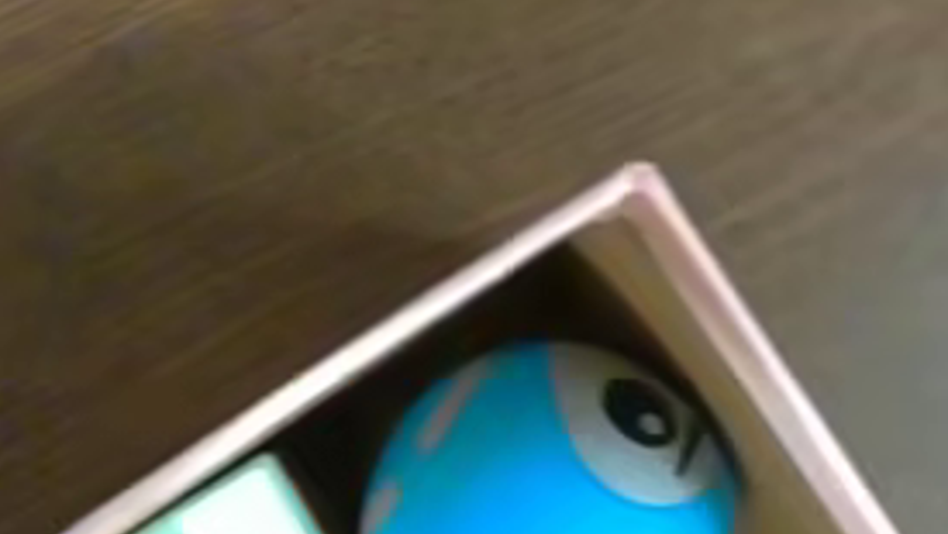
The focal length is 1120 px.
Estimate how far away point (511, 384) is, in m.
0.17
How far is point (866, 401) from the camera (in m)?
0.24
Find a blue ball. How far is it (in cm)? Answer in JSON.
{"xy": [549, 521], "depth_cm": 15.8}
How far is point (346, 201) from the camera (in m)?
0.23
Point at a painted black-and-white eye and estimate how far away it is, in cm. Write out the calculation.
Position in the image: (639, 435)
Edges: (554, 380), (711, 485)
Apparent span = √((711 - 554)² + (485 - 380)²) = 189 px
Actual span ≈ 2.8 cm
Depth = focal length × actual span / apparent span = 1120 × 2.8 / 189 = 16.6 cm
